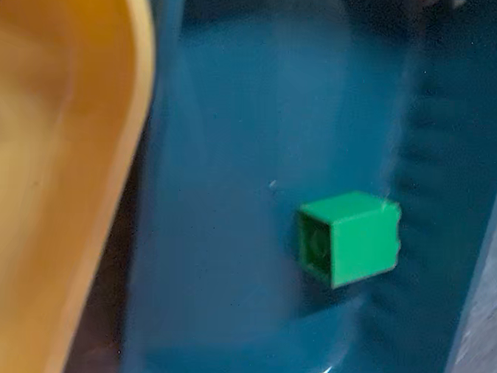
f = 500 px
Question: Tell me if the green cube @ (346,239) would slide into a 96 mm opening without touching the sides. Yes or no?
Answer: Yes.

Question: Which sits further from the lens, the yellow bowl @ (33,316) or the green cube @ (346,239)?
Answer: The green cube.

